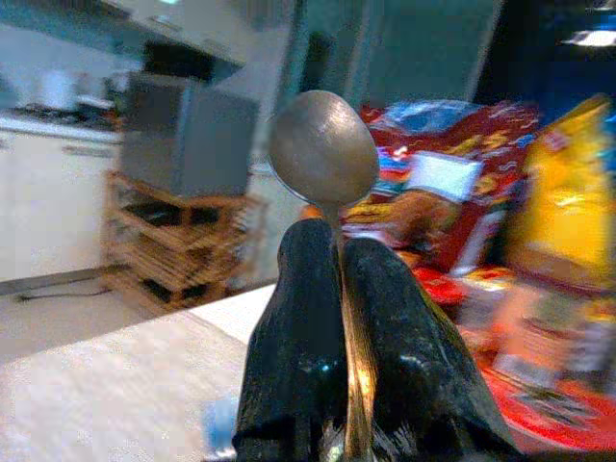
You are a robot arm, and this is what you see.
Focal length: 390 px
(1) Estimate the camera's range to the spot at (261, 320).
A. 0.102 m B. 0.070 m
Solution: B. 0.070 m
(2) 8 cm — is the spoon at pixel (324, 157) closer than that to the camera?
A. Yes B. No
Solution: B. No
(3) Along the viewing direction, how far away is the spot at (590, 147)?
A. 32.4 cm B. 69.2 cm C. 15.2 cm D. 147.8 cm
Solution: A. 32.4 cm
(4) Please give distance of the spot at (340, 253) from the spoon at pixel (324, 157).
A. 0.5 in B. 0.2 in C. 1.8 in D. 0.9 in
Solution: C. 1.8 in
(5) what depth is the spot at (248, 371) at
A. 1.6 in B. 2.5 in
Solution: B. 2.5 in
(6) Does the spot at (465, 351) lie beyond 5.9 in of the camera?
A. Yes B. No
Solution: B. No
